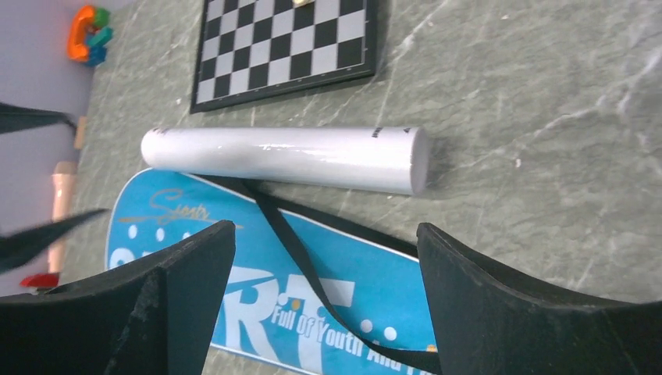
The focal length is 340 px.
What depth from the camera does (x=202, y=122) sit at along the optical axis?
55.0 cm

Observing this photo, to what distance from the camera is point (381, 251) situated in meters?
0.342

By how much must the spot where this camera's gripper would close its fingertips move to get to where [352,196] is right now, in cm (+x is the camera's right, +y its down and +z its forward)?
(2.4, -0.6, 24.5)

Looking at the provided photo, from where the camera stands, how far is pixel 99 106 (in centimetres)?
72.8

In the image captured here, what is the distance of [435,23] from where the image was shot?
38.0cm

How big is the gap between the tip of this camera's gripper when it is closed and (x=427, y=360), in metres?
0.207

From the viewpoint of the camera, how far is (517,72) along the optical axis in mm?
330

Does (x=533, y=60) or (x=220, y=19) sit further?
(x=220, y=19)

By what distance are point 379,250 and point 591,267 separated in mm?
179

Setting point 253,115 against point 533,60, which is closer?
point 533,60

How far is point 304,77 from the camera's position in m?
0.433

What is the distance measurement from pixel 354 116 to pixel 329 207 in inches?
4.48

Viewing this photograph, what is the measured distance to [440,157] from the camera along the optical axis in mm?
352

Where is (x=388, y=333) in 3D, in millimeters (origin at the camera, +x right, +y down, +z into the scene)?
(48, 137, 313)

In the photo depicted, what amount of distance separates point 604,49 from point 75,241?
2.939 ft

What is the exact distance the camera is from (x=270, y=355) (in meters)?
0.376

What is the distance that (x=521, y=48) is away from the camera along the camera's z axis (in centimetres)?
33.1

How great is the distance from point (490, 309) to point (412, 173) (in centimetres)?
23.5

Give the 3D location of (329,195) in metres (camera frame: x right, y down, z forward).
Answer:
(-0.010, 0.012, 0.409)

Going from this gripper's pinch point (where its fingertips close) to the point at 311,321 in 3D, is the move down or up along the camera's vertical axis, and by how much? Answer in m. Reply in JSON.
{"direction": "down", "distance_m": 0.123}

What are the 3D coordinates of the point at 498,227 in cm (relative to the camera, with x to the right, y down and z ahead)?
(15.1, 3.9, 31.5)

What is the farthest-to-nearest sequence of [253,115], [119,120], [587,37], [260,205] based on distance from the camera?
[119,120]
[253,115]
[260,205]
[587,37]

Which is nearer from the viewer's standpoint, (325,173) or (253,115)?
(325,173)

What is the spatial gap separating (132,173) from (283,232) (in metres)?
0.395

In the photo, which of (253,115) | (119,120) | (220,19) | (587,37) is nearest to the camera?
(587,37)

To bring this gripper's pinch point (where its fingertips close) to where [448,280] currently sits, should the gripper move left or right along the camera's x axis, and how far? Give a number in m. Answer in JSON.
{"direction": "right", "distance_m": 0.041}

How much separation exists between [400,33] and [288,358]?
0.389 m
